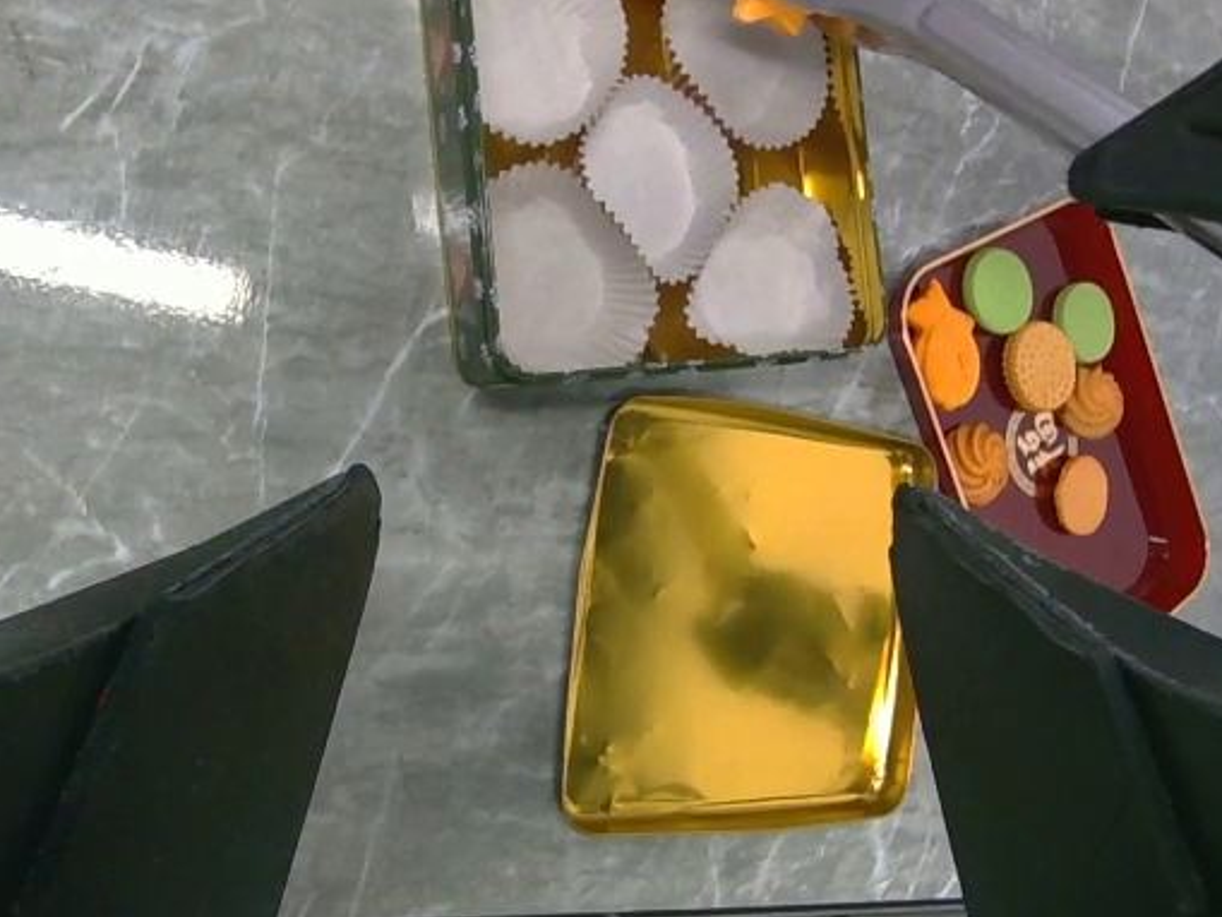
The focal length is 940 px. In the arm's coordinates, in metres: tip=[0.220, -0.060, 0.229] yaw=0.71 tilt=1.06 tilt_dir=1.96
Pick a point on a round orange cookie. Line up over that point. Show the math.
Round orange cookie: pixel (1081, 490)
Going straight down, the gripper lands at: (359, 484)
Error right in the image ~ 0.374 m
Error up in the image ~ -0.001 m
Image right, in the arm's axes = (cos(yaw), sin(yaw)) = (cos(0.71), sin(0.71)) = (0.758, 0.652)
Image up, in the arm's axes = (-sin(yaw), cos(yaw)) = (-0.652, 0.758)
Move = error right * image right + error up * image up = 0.374 * (0.758, 0.652) + (-0.001) * (-0.652, 0.758) = (0.284, 0.243) m
Goal = tip + move = (0.220, -0.060) + (0.284, 0.243) = (0.504, 0.183) m
Length of the move = sqrt(0.284**2 + 0.243**2) = 0.374 m
Lined up to begin with (within 0.02 m)? 0.374 >= 0.02, so no
